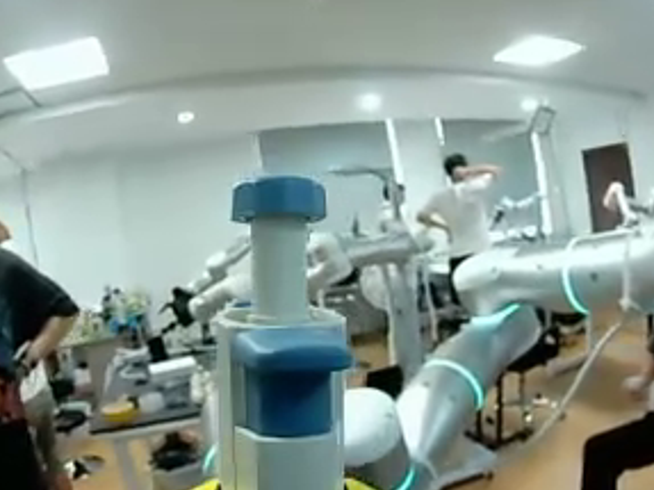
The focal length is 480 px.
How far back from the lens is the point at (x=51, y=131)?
Approx. 3.57m.
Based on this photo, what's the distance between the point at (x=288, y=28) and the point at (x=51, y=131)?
Approx. 2.19m.
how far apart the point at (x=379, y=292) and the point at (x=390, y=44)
Approx. 1.92m.
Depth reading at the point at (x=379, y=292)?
Approx. 3.10m.
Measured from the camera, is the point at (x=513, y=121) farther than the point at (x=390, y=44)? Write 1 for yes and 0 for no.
1
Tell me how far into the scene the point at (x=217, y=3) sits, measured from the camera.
Approx. 2.41m.
